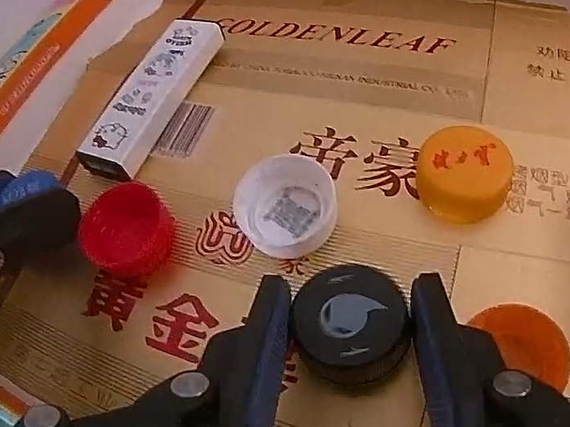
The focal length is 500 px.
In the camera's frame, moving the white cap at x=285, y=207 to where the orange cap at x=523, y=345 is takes 7 cm right, 3 cm down and 3 cm back.
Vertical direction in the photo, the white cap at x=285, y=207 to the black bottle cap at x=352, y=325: down.
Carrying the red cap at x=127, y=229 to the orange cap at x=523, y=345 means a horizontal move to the right in the frame.
